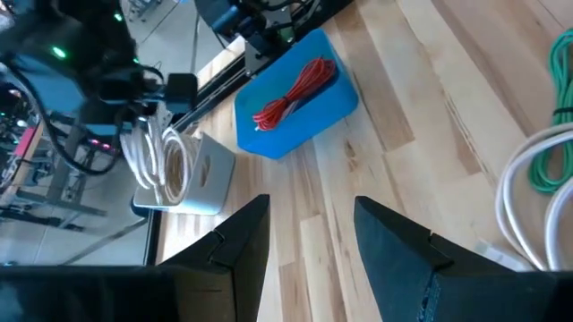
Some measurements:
Q: Determine how far the end effector tips are from the container seen at <199, 177>.
1: 24.1 centimetres
2: 39.7 centimetres
3: 14.7 centimetres
A: 2
